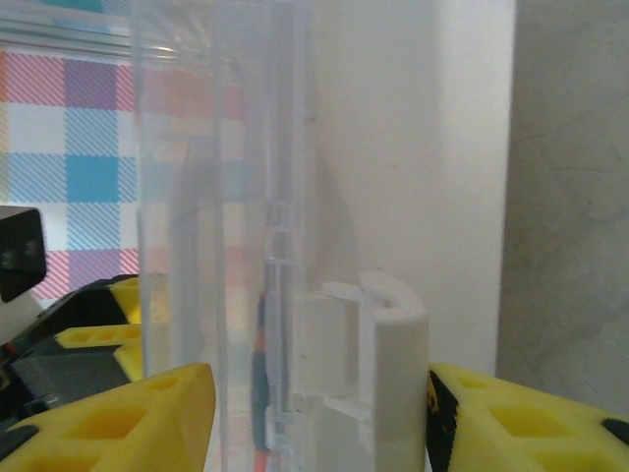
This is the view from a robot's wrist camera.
> Range to the white latch @ (388, 344) in centimetres? Roughly is fine.
8cm
> Must the end effector translate rightward to align with the white latch @ (388, 344)? Reply YES or NO.
YES
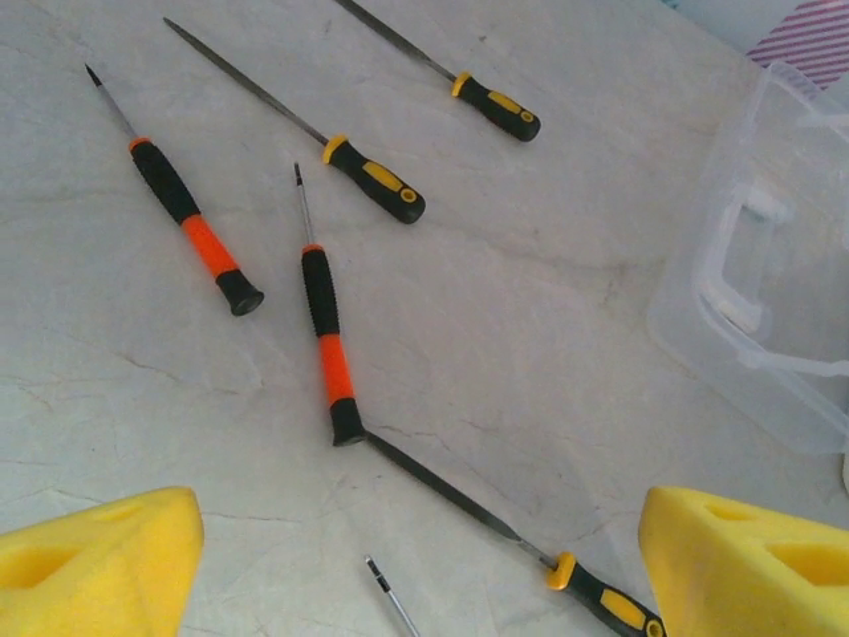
> Range to the open lid @ (783, 305) in centimetres? Roughly is fine.
37cm
> Must the end effector translate rightward to align with the open lid @ (783, 305)? Reply YES or NO.
YES
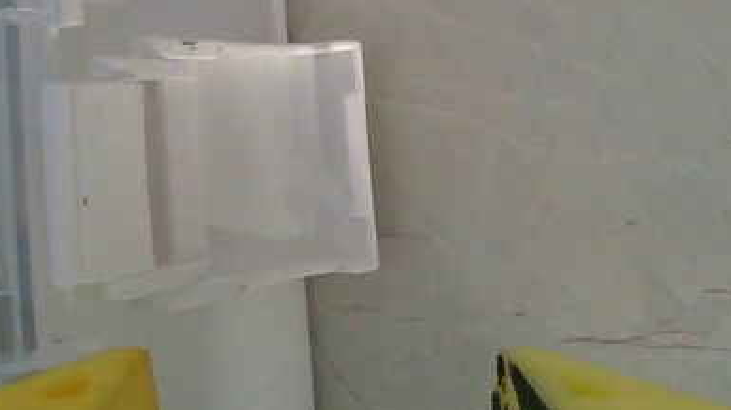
> Range to the side latch @ (263, 152) in centimetres? Roughly is fine.
15cm
> Must the end effector translate rightward to align with the side latch @ (263, 152)? Reply YES or NO.
NO
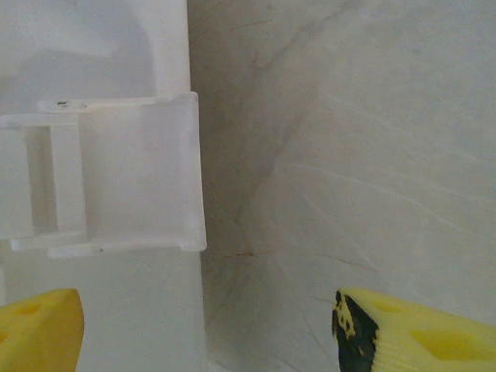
> Range to the box @ (70, 28) in centimetres? Roughly is fine.
12cm
> Must the end effector translate rightward to align with the box @ (70, 28)? Reply YES or NO.
NO
